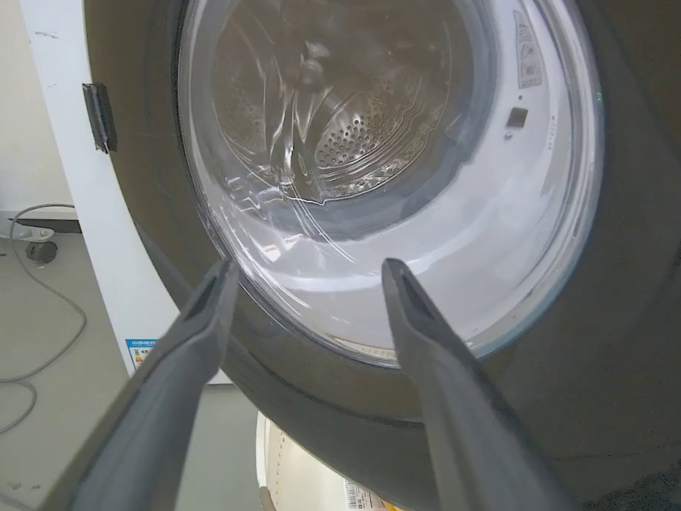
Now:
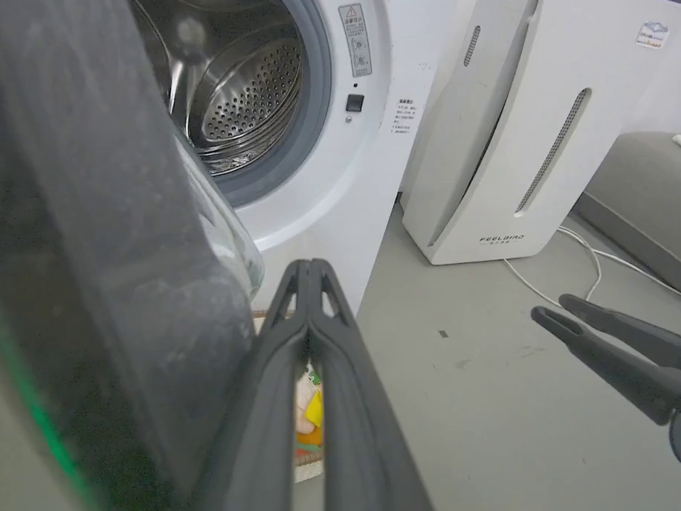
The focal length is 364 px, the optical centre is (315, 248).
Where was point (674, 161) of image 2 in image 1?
out of view
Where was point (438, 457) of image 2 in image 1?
out of view
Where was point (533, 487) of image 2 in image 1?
out of view
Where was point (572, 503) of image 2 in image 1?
out of view
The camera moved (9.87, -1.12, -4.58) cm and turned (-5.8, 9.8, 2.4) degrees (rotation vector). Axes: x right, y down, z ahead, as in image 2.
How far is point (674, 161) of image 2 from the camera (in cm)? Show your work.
In image 1: out of view, so can't triangulate
Depth: about 102.1 cm
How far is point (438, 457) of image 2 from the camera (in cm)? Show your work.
In image 1: out of view, so can't triangulate
Depth: about 59.8 cm
